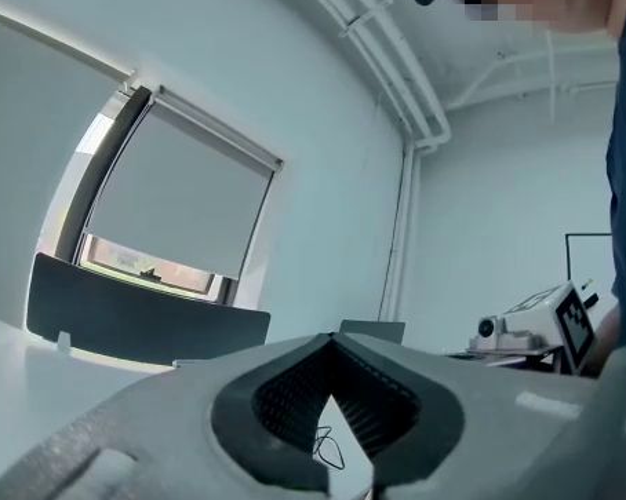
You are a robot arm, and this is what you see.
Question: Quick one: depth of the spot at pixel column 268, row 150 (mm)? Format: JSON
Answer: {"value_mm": 1090}

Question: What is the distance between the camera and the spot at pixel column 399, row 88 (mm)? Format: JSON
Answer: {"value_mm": 1380}

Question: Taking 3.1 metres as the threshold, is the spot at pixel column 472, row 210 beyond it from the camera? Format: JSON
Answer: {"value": false}

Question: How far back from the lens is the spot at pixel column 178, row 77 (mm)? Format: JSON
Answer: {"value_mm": 656}

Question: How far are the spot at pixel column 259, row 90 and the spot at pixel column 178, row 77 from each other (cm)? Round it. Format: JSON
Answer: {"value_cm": 40}

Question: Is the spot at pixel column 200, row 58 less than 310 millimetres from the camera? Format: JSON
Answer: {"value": false}

